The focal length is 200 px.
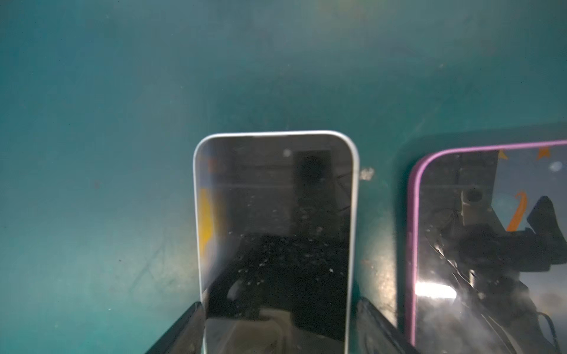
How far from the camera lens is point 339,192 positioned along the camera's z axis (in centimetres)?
8.3

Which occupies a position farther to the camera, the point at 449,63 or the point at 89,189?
the point at 89,189

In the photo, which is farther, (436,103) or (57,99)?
(57,99)

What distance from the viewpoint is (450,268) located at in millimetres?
77

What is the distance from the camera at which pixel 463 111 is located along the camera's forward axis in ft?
0.235

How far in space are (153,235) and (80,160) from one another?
0.057 m

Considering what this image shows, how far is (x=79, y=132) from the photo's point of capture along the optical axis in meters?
0.106

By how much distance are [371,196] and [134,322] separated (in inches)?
5.54

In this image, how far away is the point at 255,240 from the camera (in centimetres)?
9.1

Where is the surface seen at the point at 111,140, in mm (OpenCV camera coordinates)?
(-87, -22, 101)

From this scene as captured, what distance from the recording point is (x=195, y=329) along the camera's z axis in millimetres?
78

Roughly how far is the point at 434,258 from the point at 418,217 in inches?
0.66

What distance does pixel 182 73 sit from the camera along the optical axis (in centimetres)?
9.0

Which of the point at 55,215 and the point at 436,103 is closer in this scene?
the point at 436,103

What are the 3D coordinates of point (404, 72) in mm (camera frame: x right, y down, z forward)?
(46, -40, 74)

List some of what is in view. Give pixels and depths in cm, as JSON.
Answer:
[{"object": "white-rimmed phone", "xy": [276, 214], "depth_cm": 8.8}]

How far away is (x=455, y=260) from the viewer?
0.077m

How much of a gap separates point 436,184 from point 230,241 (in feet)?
0.290
